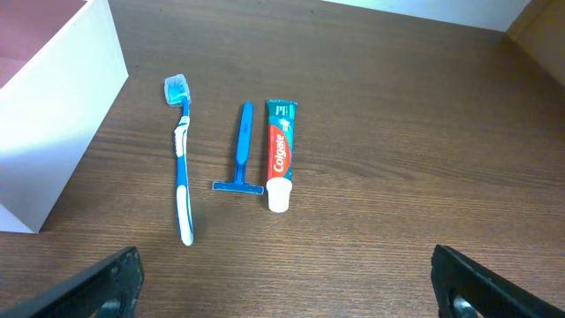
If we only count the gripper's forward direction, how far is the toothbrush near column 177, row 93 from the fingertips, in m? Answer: 0.232 m
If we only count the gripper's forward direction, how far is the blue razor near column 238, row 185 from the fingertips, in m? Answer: 0.146 m
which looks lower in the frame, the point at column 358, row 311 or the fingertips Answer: the point at column 358, row 311
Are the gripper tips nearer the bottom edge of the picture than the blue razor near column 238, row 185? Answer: yes
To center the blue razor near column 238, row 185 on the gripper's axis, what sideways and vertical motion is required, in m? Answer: left 0.037 m, then down 0.055 m
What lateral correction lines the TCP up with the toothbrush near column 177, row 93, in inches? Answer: left 4.3 in
